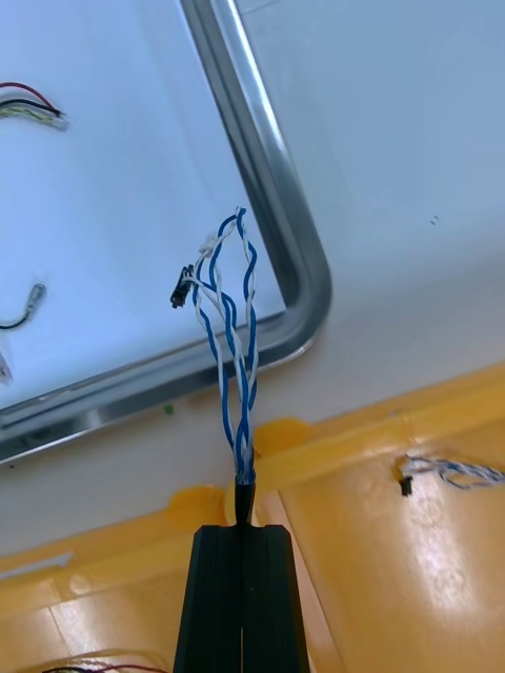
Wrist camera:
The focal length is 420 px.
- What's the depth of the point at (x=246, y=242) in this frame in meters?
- 0.237 m.
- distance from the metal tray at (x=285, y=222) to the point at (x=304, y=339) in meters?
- 0.066 m.
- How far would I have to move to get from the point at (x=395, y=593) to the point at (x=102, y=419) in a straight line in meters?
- 0.218 m.
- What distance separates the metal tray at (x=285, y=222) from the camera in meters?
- 0.230 m.
